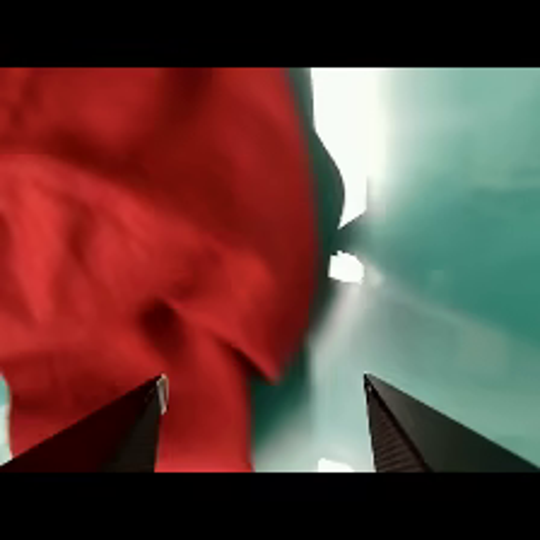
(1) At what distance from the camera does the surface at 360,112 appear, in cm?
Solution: 17.2
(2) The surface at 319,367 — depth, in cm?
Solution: 21.8
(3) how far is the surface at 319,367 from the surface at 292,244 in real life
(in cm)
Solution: 5.5
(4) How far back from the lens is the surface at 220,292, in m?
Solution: 0.205
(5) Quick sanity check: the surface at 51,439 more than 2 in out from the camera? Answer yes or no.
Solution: yes
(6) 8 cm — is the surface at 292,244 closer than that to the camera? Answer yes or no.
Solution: no
